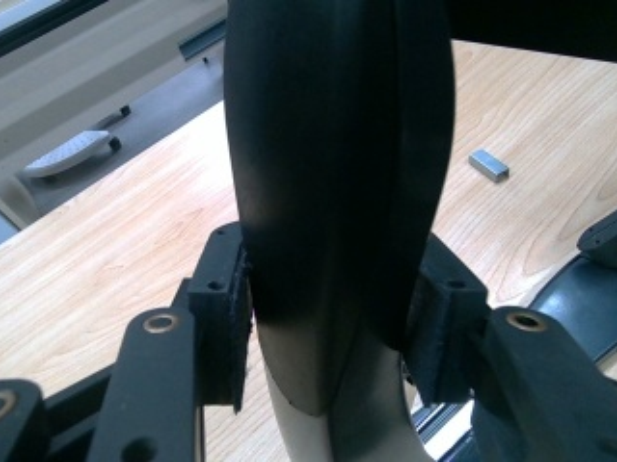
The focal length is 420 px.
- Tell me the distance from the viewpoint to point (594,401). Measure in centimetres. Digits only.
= 5.6
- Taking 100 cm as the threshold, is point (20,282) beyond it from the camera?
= no
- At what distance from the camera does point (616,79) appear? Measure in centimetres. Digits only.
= 41.2
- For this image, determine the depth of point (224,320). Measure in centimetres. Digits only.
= 7.3
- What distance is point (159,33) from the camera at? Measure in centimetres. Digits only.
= 139.5
